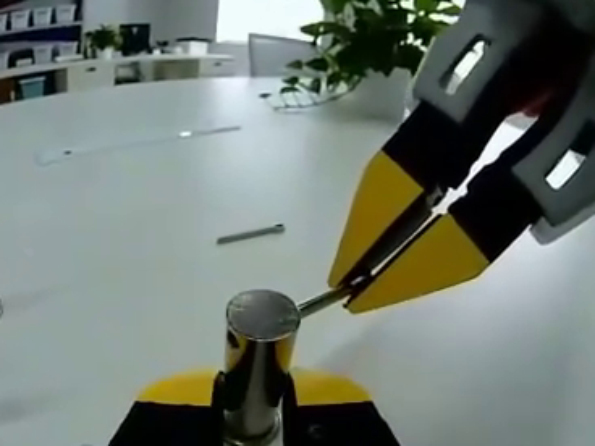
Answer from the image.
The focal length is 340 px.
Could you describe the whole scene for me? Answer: A gripper with yellow and black fingers holds a thin metal pin at the side of a shiny cylinder, which sits between another pair of yellow tips at the bottom. Another slim metal pin lies on the white table beyond. A leafy green plant and shelves with bins are in the background.
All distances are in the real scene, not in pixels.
distance from point x=185, y=46 to point x=531, y=160? Say it as you would aloud. Answer: Four thousand forty-nine millimetres
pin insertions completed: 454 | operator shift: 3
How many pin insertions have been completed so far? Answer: 454 pin insertions
Which one is farther, camera-wise: point x=261, y=105 or the metal pin near x=259, y=328? Answer: Point x=261, y=105
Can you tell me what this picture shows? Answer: Yellow-tipped gripper fingers hold a thin metal pin against a shiny metal cylinder above a white table.
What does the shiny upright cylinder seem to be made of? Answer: Polished metal
When you look at this photo, can you tell me which of the two, point x=332, y=252 or point x=390, y=5, is positioned farther away from the camera that took it? Answer: Point x=390, y=5
